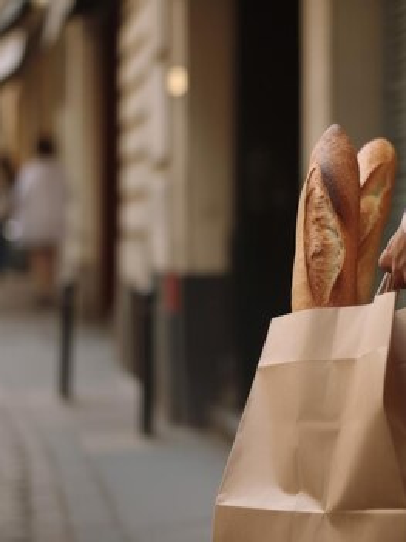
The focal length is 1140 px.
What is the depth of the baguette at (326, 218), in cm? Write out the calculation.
Endpoints: (330, 125), (323, 306)
True span: about 33.1 cm
Apparent span = sqrt((330 - 323)^2 + (306 - 125)^2) = 181 px
Depth = focal length * true span / apparent span = 1140 * 33.1 / 181 = 208.5 cm
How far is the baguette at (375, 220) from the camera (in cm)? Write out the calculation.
Endpoints: (372, 139), (370, 300)
True span: about 31.3 cm
Apparent span = sqrt((372 - 370)^2 + (300 - 139)^2) = 161 px
Depth = focal length * true span / apparent span = 1140 * 31.3 / 161 = 221.6 cm
